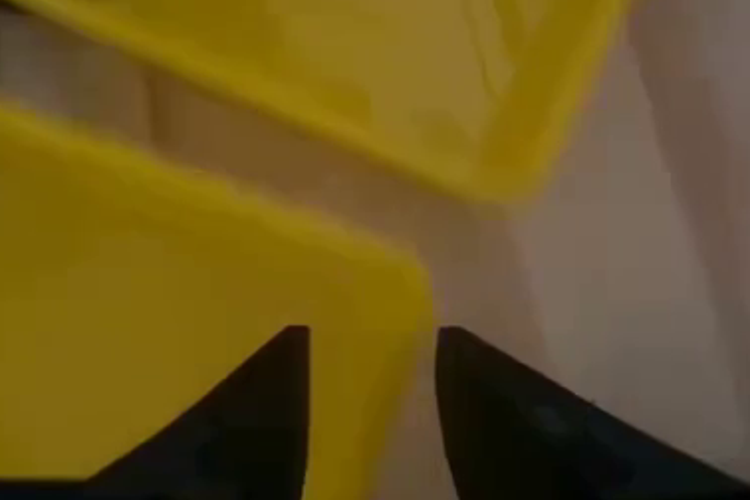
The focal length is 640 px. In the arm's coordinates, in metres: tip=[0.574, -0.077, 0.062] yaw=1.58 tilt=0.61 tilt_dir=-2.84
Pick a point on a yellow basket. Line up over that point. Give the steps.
Yellow basket: at (397, 12)
Where the gripper would land: (412, 375)
Gap right in the image: about 0.000 m
Gap up in the image: about 0.100 m
Image right, in the arm's axes = (cos(yaw), sin(yaw)) = (cos(1.58), sin(1.58)) = (-0.009, 1.000)
Image up, in the arm's axes = (-sin(yaw), cos(yaw)) = (-1.000, -0.009)
Move = gap right * image right + gap up * image up = 0.000 * (-0.009, 1.000) + 0.100 * (-1.000, -0.009) = (-0.100, -0.001) m
Goal = tip + move = (0.574, -0.077) + (-0.100, -0.001) = (0.474, -0.078) m
Distance to move = sqrt((-0.100)^2 + (-0.001)^2) = 0.100 m
Already lined up (within 0.02 m)? 0.100 >= 0.02, so no
